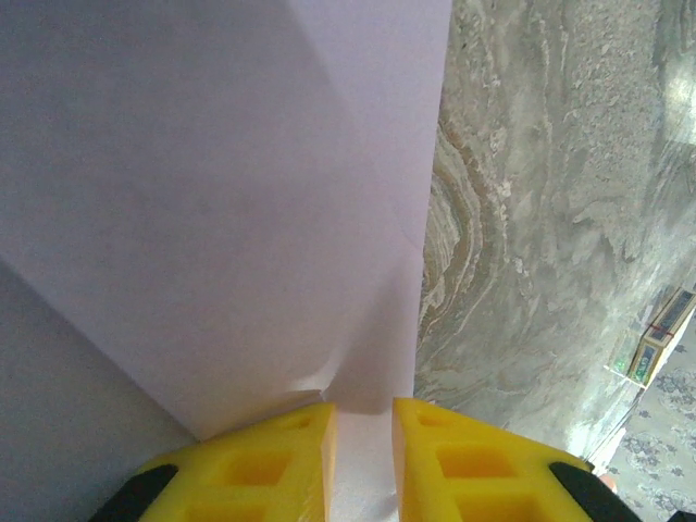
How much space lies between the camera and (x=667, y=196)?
0.23 m

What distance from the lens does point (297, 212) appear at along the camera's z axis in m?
0.07

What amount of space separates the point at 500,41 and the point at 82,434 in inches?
3.77

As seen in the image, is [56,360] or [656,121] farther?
[656,121]

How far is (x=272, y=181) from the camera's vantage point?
0.06 metres

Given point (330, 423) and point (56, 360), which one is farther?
point (330, 423)

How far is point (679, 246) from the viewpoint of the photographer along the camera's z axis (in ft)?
1.05

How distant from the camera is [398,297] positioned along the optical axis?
0.304 ft

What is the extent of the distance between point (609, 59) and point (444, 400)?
11.0cm

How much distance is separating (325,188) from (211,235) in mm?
20

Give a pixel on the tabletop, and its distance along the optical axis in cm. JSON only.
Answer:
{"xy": [544, 218], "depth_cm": 12.9}

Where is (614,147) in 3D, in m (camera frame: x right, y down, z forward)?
(0.091, -0.040, 0.147)

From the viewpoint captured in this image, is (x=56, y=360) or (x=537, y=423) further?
(x=537, y=423)

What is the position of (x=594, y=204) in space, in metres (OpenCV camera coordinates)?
(0.088, -0.021, 0.155)

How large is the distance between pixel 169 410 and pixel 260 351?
16 millimetres

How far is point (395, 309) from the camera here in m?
0.09

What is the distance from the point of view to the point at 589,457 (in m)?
0.48

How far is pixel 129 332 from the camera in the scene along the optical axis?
55 millimetres
